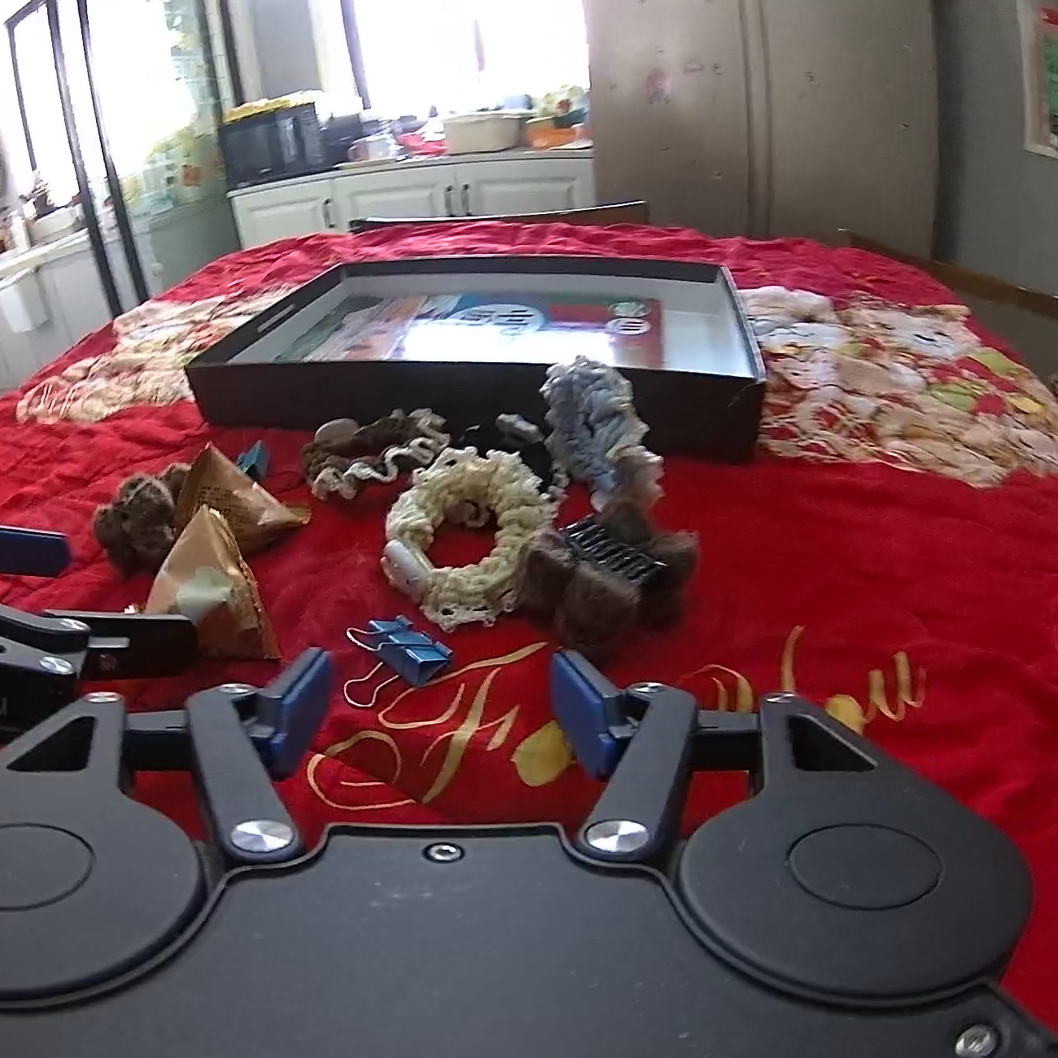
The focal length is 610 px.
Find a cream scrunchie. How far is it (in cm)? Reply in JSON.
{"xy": [466, 487], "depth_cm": 22.7}
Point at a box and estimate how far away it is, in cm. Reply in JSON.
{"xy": [461, 339], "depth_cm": 39.1}
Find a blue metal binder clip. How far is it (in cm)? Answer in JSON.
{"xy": [407, 652], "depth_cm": 18.2}
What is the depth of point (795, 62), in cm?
91.4
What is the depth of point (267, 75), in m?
1.951
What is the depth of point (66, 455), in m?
0.356
